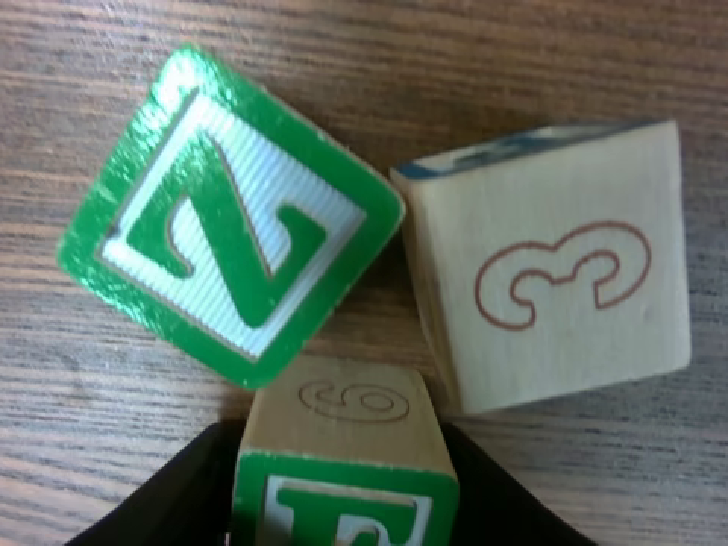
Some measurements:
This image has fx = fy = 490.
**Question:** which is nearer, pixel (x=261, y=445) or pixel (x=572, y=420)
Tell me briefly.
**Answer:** Looks like pixel (x=261, y=445).

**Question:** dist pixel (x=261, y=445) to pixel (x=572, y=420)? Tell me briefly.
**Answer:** roughly 0.064 meters

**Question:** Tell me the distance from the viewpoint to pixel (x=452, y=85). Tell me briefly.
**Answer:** Depth: 0.080 meters.

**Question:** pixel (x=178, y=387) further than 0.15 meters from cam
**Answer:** no

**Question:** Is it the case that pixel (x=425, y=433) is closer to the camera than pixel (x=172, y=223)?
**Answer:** no

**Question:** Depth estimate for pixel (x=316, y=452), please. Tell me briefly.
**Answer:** The camera is 0.065 meters from pixel (x=316, y=452).

